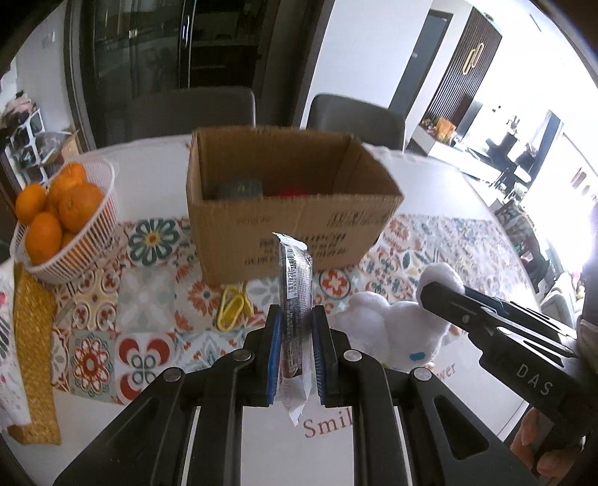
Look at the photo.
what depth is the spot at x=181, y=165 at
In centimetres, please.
The depth is 41.9 centimetres.
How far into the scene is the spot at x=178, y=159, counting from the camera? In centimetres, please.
Roughly 42.8 centimetres from the viewpoint.
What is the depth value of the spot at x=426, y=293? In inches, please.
Estimated at 5.0 inches.
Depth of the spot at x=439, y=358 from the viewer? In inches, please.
11.6 inches or so.
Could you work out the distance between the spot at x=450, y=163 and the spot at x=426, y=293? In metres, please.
I get 3.027 metres.
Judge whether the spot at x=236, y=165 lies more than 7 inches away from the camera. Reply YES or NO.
YES
